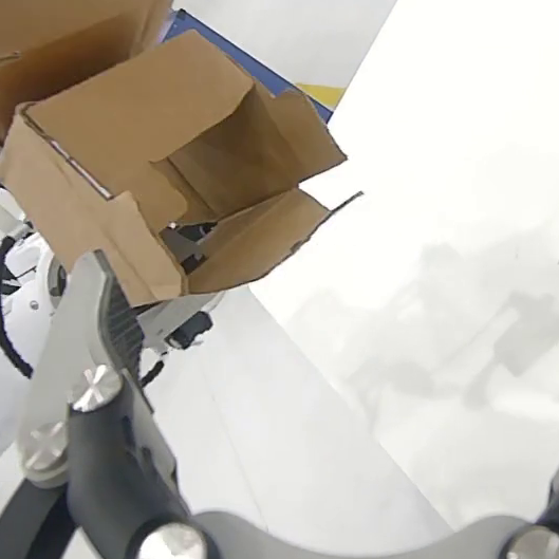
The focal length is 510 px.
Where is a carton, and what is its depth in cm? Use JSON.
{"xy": [127, 138], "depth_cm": 16.7}
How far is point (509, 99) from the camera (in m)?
0.499
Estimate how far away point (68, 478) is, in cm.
7.5
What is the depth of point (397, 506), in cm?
109.7
